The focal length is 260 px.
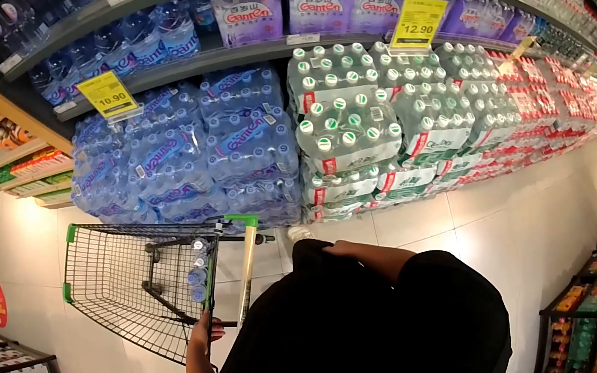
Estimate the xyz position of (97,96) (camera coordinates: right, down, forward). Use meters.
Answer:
(-0.643, -0.297, 0.634)

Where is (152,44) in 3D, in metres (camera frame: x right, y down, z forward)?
(-0.413, -0.420, 0.602)

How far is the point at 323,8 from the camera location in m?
0.625

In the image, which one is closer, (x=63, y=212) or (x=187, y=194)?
(x=187, y=194)

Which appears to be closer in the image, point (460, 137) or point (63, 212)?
point (460, 137)

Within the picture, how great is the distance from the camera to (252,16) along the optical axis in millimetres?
613

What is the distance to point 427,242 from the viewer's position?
1.610 m

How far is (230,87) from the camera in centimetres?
80.5

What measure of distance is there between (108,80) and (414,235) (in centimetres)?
185.5

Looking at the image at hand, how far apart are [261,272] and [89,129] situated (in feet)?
3.971

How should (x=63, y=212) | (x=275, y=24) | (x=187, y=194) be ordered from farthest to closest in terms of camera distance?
(x=63, y=212)
(x=187, y=194)
(x=275, y=24)

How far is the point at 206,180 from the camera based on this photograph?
2.607 feet

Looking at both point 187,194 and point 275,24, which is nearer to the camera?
point 275,24

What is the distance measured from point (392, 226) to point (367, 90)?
1.126m

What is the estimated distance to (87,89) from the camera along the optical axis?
58.8cm

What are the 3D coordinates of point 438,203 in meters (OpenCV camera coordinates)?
(0.975, 0.118, 1.643)

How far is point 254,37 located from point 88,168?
749 mm

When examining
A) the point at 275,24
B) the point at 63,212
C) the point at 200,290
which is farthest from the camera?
the point at 63,212

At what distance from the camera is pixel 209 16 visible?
0.689 m

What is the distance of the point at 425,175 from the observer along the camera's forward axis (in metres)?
0.928

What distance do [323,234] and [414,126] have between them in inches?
39.19

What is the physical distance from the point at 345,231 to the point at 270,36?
1.205m

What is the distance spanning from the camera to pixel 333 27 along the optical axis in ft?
2.357
